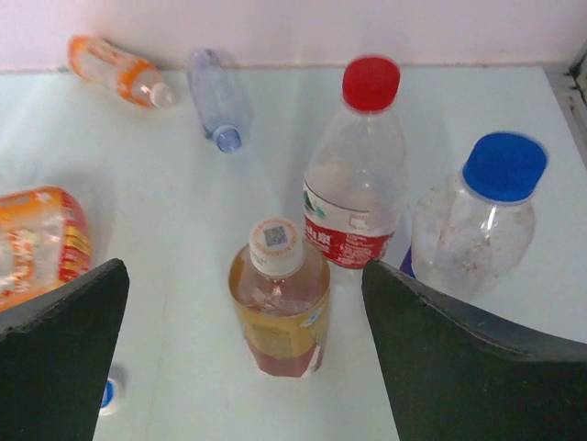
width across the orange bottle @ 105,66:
0.056 metres
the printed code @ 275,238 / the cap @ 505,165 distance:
0.114 metres
